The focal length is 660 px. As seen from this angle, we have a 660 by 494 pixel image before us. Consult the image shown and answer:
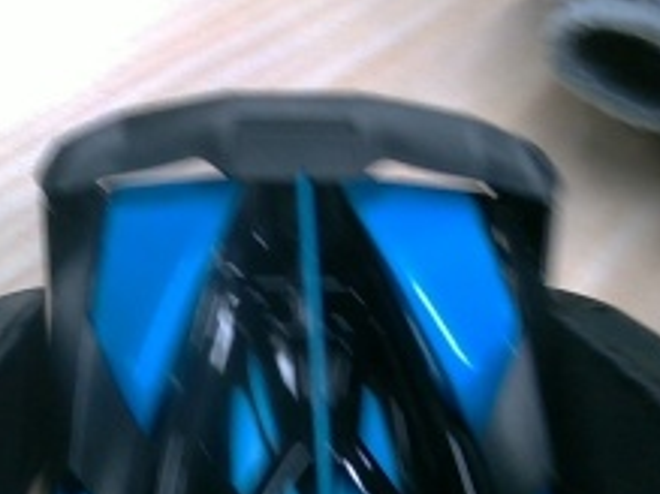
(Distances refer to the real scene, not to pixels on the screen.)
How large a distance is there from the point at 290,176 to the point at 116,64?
0.255ft

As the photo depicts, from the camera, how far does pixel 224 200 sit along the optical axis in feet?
0.254

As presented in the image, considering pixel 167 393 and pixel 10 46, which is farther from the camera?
pixel 10 46

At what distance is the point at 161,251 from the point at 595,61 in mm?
82

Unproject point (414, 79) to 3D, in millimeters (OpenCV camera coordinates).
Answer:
(17, -36, 147)

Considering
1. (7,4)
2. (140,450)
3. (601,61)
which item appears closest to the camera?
(140,450)

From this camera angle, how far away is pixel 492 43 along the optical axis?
15.6cm

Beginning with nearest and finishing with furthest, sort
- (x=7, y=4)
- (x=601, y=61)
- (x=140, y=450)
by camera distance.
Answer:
(x=140, y=450) → (x=601, y=61) → (x=7, y=4)

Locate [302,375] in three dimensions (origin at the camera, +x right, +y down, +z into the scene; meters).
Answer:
(-0.003, 0.014, 0.074)

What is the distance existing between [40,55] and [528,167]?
0.343 ft

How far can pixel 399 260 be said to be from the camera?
7.8cm

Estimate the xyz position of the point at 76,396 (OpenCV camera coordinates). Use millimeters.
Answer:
(-28, 17, 69)

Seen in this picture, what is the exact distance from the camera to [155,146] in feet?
0.258

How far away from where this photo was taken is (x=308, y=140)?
0.262 ft

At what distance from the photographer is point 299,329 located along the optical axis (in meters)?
0.075

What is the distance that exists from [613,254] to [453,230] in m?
0.064

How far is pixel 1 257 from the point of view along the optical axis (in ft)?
0.359

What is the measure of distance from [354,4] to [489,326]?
0.337 feet

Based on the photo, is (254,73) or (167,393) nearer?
(167,393)

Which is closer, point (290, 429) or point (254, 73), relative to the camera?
point (290, 429)

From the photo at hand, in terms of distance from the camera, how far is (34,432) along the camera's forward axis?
7.5 centimetres

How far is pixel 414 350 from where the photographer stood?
7.6 cm

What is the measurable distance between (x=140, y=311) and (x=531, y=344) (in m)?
0.045
